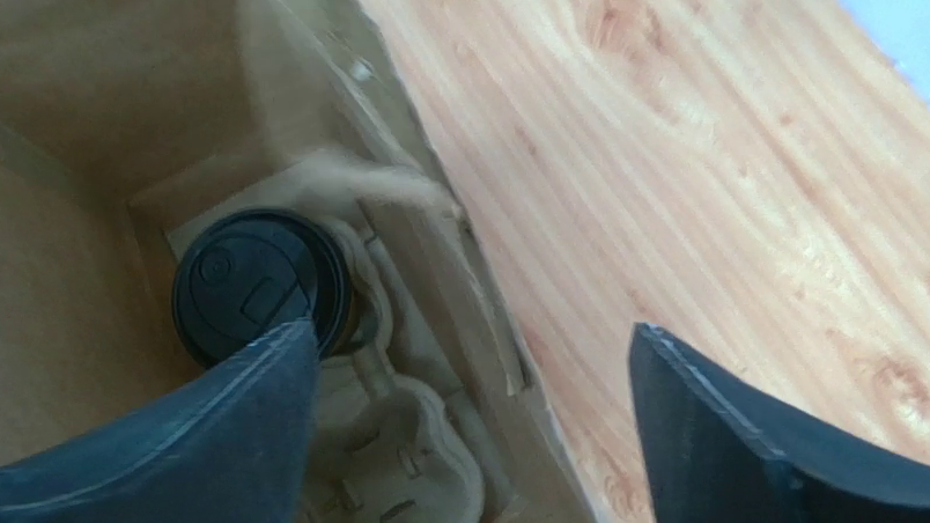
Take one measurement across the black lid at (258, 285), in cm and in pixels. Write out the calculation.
Physical span: about 8.5 cm
Edges: (173, 293), (349, 277)
Span in the image = sqrt((349 - 173)^2 + (293 - 277)^2) = 177 px
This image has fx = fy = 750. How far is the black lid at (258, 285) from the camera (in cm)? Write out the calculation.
Depth = focal length * physical span / span in the image = 750 * 8.5 / 177 = 36.0 cm
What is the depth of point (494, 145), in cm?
50.7
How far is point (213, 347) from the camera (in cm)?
35.7
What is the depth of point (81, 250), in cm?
33.8
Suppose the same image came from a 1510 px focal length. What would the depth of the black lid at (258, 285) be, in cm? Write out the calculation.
Depth = focal length * physical span / span in the image = 1510 * 8.5 / 177 = 72.5 cm
